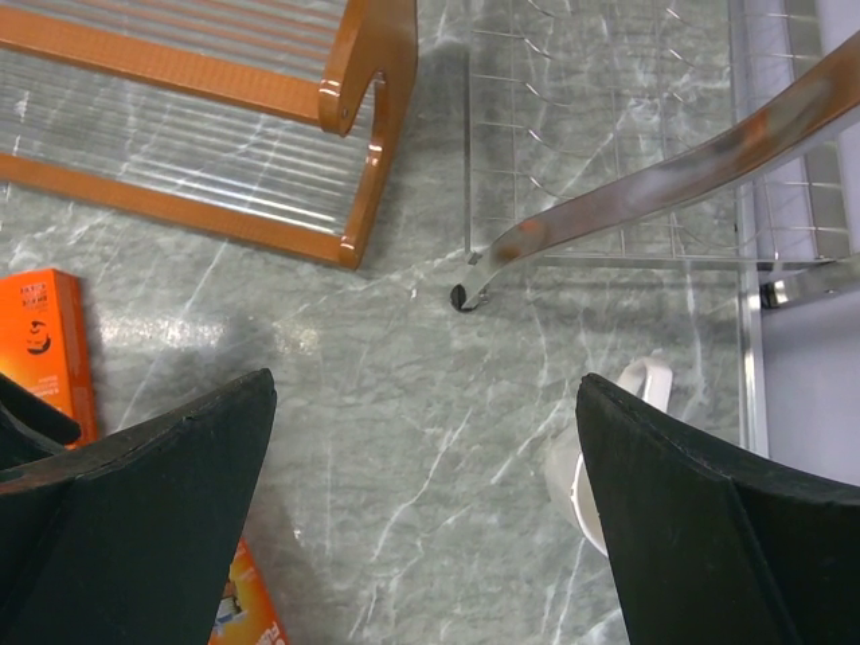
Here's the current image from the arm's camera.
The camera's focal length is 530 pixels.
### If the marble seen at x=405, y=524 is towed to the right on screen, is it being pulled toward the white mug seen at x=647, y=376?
yes

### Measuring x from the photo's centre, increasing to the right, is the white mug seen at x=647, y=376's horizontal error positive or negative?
positive

